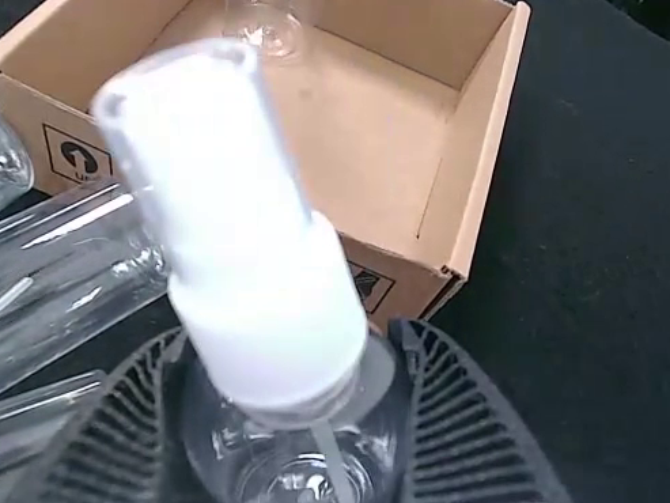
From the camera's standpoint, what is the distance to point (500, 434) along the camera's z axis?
0.096 metres

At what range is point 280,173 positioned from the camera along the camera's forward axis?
3.50 inches

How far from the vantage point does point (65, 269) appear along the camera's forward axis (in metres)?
0.207

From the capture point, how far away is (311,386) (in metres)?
0.097

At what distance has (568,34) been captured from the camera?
38.1 cm

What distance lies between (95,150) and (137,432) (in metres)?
0.128

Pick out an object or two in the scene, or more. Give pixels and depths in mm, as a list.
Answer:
- spray-topped bottle [242, 246]: 86 mm
- cardboard box [476, 166]: 228 mm

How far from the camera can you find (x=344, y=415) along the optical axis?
10.4cm

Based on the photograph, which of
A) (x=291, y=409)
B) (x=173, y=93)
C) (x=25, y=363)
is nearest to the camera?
(x=173, y=93)

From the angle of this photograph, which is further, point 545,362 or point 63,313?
point 545,362

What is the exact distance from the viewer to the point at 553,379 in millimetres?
235

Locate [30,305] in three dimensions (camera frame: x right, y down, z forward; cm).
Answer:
(-9.9, 1.7, 19.9)

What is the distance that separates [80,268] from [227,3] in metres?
0.168

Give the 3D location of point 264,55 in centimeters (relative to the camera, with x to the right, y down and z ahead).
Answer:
(-3.5, -9.6, 30.5)

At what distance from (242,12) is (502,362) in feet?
0.661

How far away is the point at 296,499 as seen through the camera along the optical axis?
0.105 meters

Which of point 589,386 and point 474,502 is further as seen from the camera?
point 589,386

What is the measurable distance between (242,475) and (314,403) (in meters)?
0.020
